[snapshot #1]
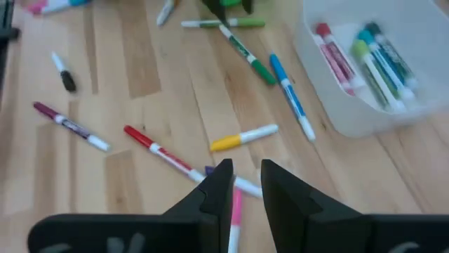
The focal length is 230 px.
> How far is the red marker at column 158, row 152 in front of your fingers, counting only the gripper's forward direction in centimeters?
14.4 cm
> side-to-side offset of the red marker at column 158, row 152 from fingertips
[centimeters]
left by 9.0 cm
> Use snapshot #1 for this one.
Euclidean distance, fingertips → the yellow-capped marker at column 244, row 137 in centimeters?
16.4 cm
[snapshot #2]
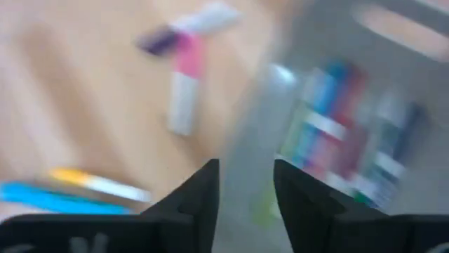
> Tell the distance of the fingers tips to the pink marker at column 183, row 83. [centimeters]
12.4 cm
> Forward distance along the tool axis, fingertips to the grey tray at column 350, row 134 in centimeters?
8.1 cm
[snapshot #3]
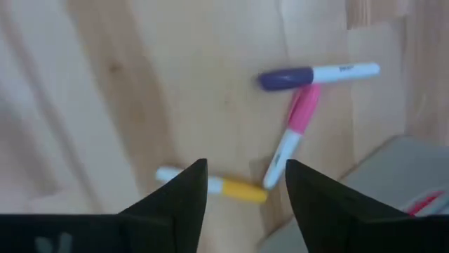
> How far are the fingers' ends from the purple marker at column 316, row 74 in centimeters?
9.1 cm
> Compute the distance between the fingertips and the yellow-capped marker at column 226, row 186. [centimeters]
7.6 cm
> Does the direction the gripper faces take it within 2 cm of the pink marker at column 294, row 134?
no
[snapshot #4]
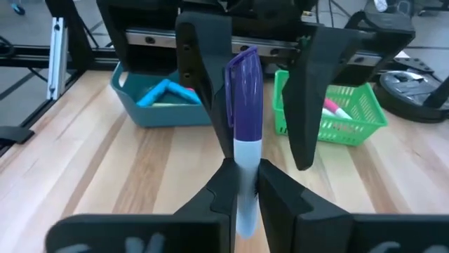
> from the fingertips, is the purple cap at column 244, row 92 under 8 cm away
yes
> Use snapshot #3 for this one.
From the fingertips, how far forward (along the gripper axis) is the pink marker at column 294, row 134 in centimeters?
6.7 cm
